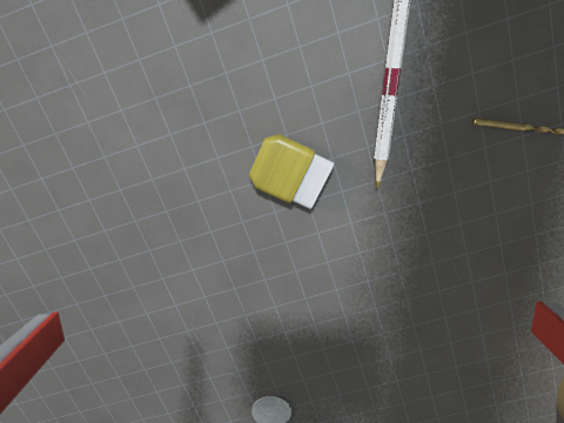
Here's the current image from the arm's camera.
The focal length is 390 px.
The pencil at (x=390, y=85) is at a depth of 18.2 cm.
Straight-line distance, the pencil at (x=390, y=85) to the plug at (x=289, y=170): 6.2 cm.
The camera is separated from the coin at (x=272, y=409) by 25.3 cm.
